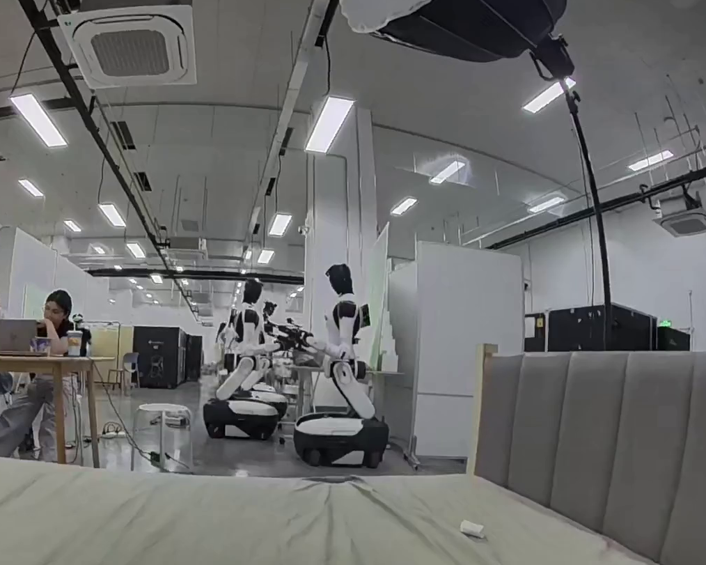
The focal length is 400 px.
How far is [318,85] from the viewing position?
592.7 cm

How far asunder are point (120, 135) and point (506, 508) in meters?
8.197

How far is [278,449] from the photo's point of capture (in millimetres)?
3120

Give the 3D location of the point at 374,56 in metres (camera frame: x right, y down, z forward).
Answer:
(0.496, -3.235, 5.278)

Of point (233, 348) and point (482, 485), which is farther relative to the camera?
point (233, 348)

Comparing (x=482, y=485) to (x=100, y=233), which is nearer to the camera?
(x=482, y=485)

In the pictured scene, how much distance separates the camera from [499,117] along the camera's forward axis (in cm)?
660.1

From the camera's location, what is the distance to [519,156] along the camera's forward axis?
775.1 cm

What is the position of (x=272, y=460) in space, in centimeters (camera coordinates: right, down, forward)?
(-57.2, 133.6, 273.0)

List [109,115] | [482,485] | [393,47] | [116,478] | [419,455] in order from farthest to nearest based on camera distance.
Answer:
[109,115] → [393,47] → [419,455] → [482,485] → [116,478]

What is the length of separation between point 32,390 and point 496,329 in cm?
351.6

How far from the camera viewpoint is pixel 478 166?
818.7 centimetres

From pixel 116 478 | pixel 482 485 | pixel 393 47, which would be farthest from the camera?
pixel 393 47

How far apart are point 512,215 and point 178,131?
24.351 feet

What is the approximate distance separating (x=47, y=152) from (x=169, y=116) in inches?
111.00

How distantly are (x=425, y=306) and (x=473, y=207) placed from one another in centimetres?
680.7

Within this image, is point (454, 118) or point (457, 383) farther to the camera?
point (454, 118)

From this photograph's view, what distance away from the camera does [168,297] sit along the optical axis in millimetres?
8155

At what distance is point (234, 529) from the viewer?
0.549 meters

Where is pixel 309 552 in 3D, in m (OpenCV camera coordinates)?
(-0.046, 0.403, 0.503)

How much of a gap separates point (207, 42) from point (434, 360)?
193.74 inches

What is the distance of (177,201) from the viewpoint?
8.889 metres

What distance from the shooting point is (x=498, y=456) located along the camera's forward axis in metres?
0.963
